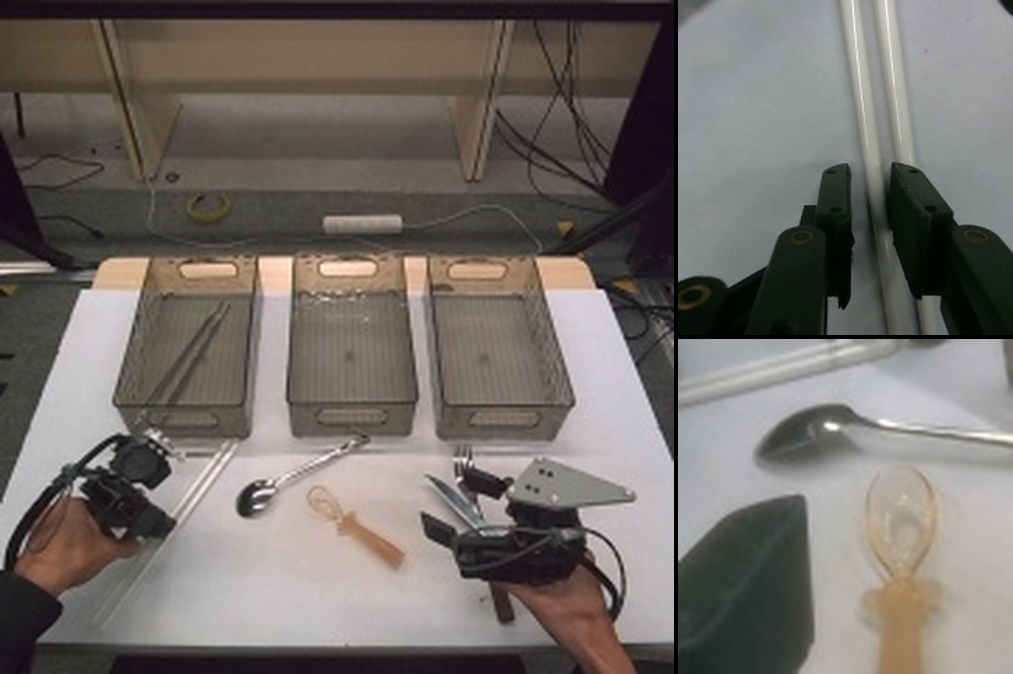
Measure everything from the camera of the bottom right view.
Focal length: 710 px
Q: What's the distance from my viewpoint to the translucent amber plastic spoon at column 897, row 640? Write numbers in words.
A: twenty-three centimetres
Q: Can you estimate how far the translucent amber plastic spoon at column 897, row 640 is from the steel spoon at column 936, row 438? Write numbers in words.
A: eleven centimetres
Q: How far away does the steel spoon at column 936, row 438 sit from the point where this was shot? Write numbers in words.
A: thirty-one centimetres
